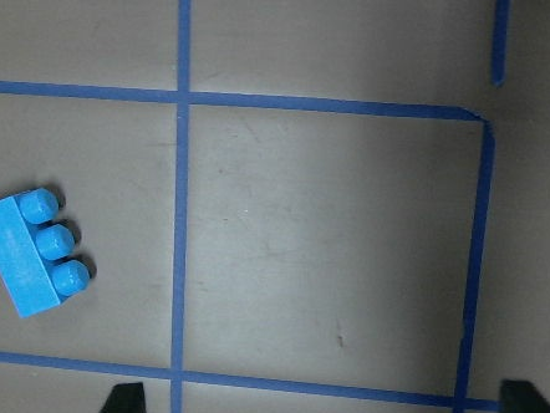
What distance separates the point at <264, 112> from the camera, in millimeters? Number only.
454
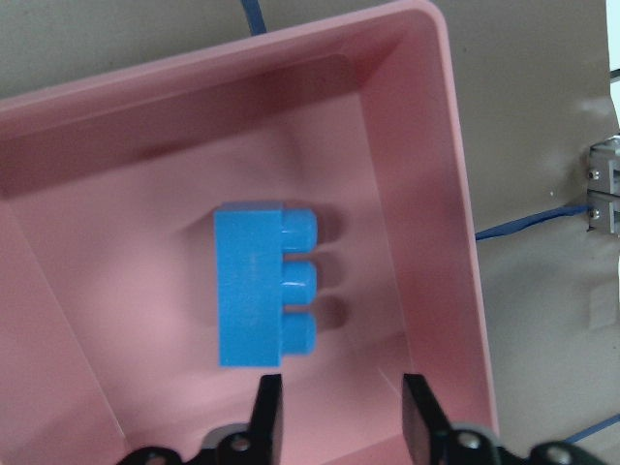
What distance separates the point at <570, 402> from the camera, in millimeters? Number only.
410
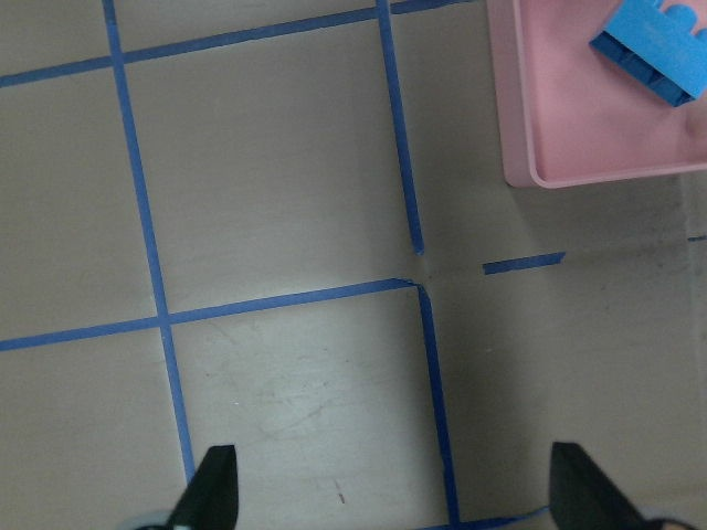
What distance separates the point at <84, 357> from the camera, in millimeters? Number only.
478
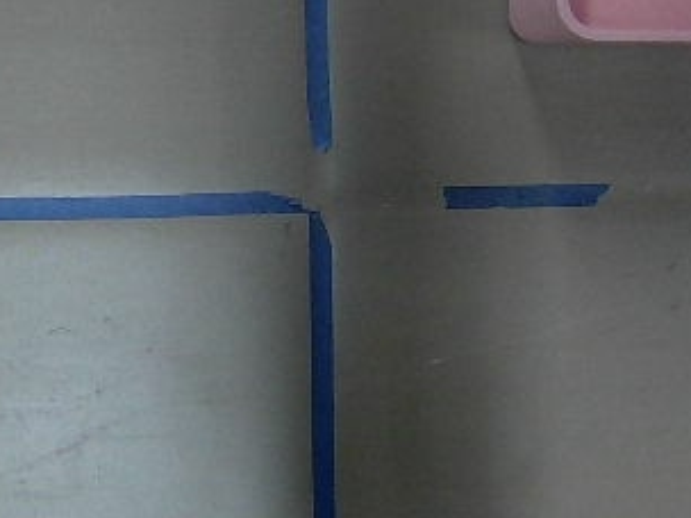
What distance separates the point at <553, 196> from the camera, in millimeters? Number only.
479
